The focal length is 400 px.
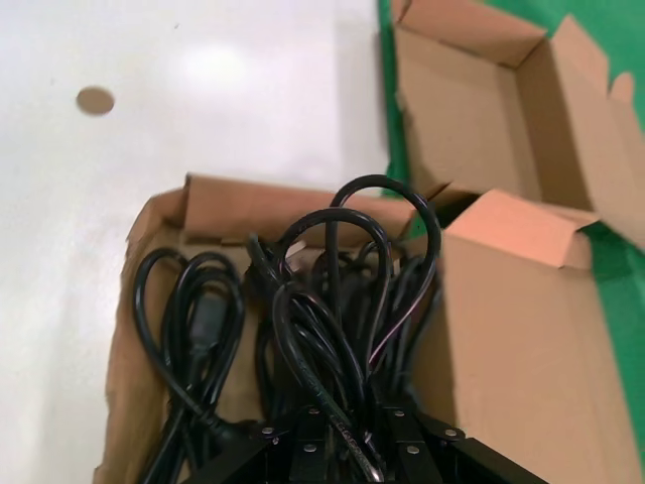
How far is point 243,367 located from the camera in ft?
0.912

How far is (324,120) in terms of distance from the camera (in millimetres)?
379

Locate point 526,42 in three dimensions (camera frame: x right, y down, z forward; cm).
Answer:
(24.3, -24.3, 47.1)

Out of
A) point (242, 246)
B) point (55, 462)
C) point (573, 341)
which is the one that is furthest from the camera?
point (573, 341)

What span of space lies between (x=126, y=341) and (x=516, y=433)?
28.9 centimetres

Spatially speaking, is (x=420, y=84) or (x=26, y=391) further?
(x=420, y=84)

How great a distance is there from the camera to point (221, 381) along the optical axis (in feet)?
0.832

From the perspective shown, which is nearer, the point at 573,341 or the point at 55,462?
the point at 55,462

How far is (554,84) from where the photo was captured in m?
0.449

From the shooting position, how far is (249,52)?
37.8 cm

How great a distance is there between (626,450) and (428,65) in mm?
432

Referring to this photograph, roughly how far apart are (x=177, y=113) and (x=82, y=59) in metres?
0.086

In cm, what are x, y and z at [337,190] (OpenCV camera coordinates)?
(1.1, -4.9, 35.7)

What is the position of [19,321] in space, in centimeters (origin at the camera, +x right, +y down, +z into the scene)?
(-19.3, 4.8, 24.7)

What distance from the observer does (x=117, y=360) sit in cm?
22.1

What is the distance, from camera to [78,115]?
0.997 ft

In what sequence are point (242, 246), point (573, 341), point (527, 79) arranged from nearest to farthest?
point (242, 246)
point (573, 341)
point (527, 79)

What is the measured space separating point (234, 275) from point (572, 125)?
392 millimetres

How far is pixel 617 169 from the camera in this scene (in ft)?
1.574

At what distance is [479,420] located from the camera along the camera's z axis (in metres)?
0.284

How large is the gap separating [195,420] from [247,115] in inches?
9.87

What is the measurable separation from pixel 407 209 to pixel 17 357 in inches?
11.08
